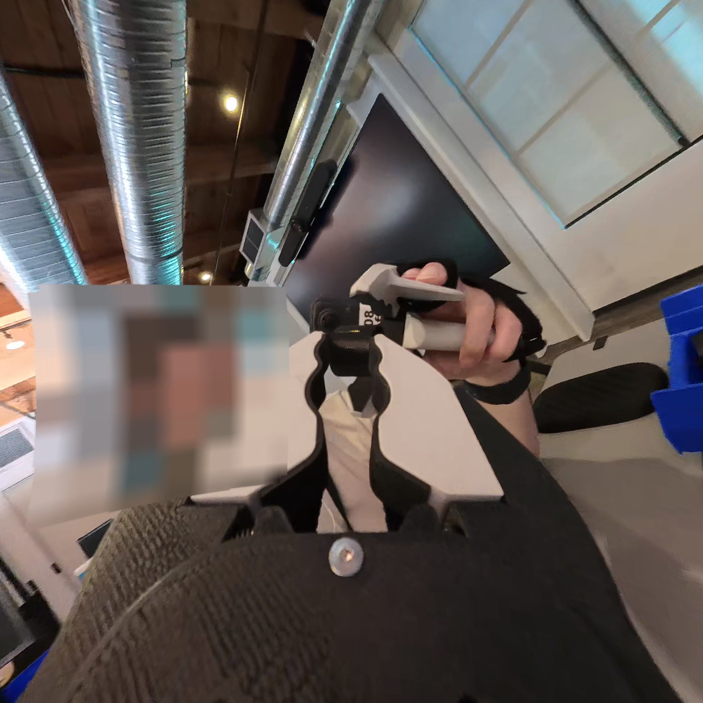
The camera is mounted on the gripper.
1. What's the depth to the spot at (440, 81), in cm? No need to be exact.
It's roughly 237 cm from the lens.
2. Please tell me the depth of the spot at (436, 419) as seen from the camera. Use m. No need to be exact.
Looks like 0.08 m.
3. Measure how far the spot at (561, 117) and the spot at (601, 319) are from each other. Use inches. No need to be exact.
About 60 in, straight-line.
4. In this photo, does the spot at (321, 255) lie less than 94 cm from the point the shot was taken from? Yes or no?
no
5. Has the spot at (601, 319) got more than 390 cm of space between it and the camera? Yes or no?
no
